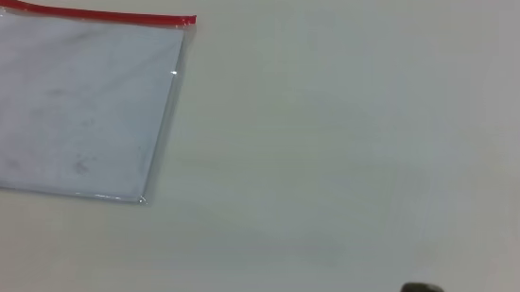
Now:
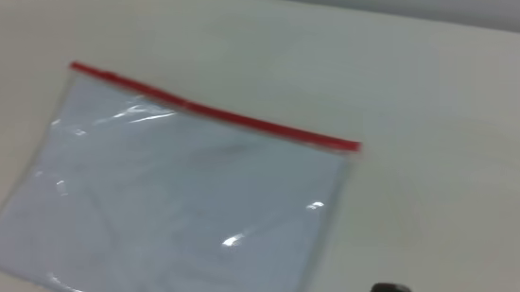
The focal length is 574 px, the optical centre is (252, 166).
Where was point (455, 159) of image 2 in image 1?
[273, 21]
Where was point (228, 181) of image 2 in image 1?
[80, 63]
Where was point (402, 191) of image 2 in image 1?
[234, 50]
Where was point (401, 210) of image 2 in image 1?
[236, 63]
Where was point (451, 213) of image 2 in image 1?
[275, 59]
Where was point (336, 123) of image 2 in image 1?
[171, 6]
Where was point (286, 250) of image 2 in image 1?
[144, 108]
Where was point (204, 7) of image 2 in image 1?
out of view
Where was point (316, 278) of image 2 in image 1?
[172, 124]
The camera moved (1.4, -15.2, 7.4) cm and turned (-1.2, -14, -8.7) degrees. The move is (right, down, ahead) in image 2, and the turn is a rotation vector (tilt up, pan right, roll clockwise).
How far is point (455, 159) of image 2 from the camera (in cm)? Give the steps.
Match in image 1: (273, 21)
Lens distortion: small
Corrected for the turn = (273, 21) rotated by (1.2, 14, 8.7) degrees = (442, 17)
Disparity in y = 17 - 159 = -142 px
Pixels from centre = 17 - 166 = -149 px
Depth = (focal length × move down - pixels from centre × move ahead) / disparity = (574 × (-15.2) - (-149) × 7.4) / (-142) = (-8724.8 - (-1102.6)) / (-142) = -7622.2 / (-142) = 53.7 cm
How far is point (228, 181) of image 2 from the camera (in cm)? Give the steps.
Match in image 1: (80, 63)
Lens distortion: small
Corrected for the turn = (80, 63) rotated by (1.2, 14, 8.7) degrees = (242, 41)
Disparity in y = 41 - 181 = -140 px
Pixels from centre = 41 - 166 = -125 px
Depth = (focal length × move down - pixels from centre × move ahead) / disparity = (574 × (-15.2) - (-125) × 7.4) / (-140) = (-8724.8 - (-925)) / (-140) = -7799.8 / (-140) = 55.7 cm
